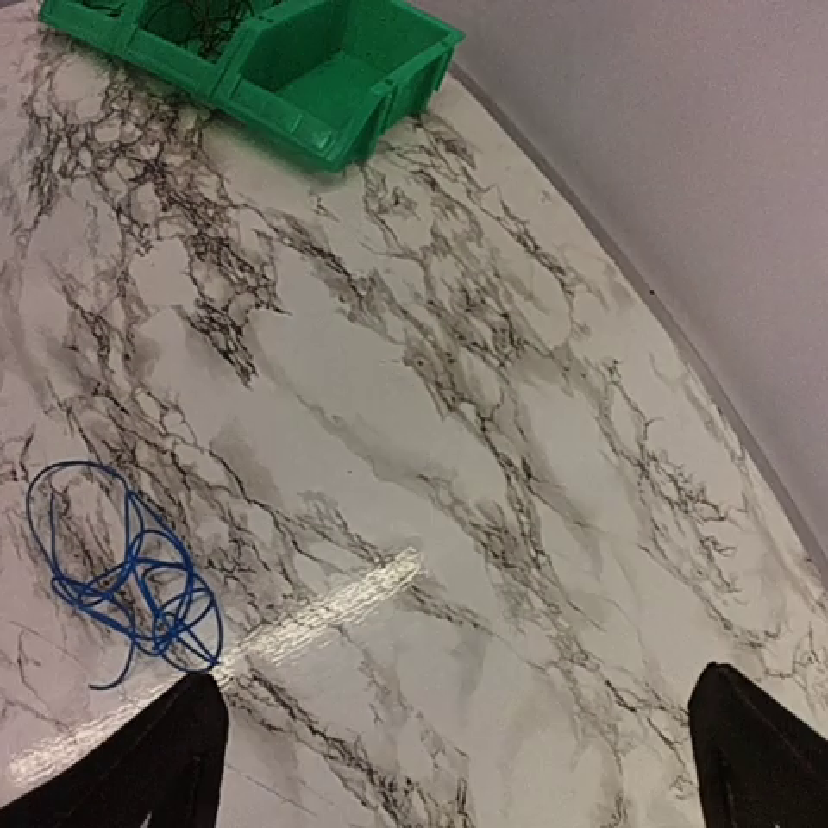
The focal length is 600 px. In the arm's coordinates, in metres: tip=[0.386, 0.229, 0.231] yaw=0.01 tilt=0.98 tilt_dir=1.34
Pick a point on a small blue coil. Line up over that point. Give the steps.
Small blue coil: at (190, 608)
Spot straight below the gripper: (316, 697)
Offset right in the image ≈ -0.068 m
Offset up in the image ≈ 0.041 m
Image right, in the arm's axes = (cos(yaw), sin(yaw)) = (cos(0.01), sin(0.01)) = (1.000, 0.010)
Image up, in the arm's axes = (-sin(yaw), cos(yaw)) = (-0.010, 1.000)
Move = offset right * image right + offset up * image up = -0.068 * (1.000, 0.010) + 0.041 * (-0.010, 1.000) = (-0.068, 0.040) m
New position = tip + move = (0.386, 0.229) + (-0.068, 0.040) = (0.318, 0.269) m
Length of the move = sqrt((-0.068)^2 + 0.040^2) = 0.079 m
Lined up before the move (within 0.02 m)? 0.079 >= 0.02, so no
